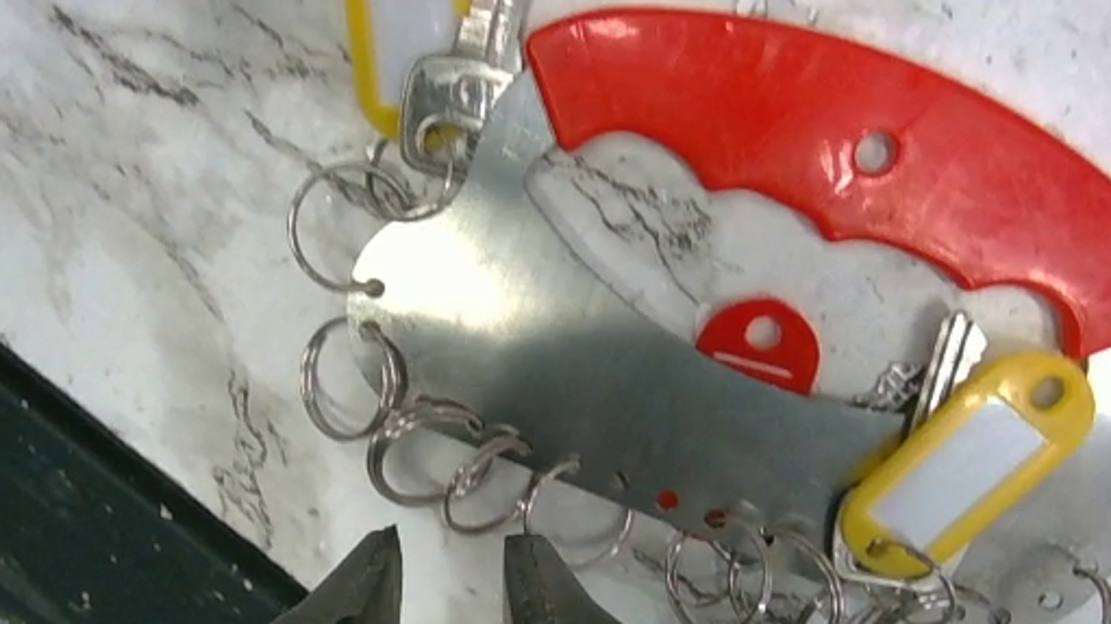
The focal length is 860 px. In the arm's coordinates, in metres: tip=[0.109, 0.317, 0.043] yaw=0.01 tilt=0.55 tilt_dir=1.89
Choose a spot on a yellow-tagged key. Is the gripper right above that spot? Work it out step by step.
Yellow-tagged key: pixel (1020, 412)
Where the gripper would land: (482, 481)
Gap right in the image ≈ 0.095 m
Gap up in the image ≈ 0.023 m
Image right, in the arm's axes = (cos(yaw), sin(yaw)) = (cos(0.01), sin(0.01)) = (1.000, 0.010)
Image up, in the arm's axes = (-sin(yaw), cos(yaw)) = (-0.010, 1.000)
Move = gap right × image right + gap up × image up = 0.095 × (1.000, 0.010) + 0.023 × (-0.010, 1.000) = (0.095, 0.024) m
New position = tip + move = (0.109, 0.317) + (0.095, 0.024) = (0.204, 0.341) m
Distance to move = √(0.095² + 0.024²) = 0.098 m
Lined up (within 0.02 m)? 0.098 ≥ 0.02, so no
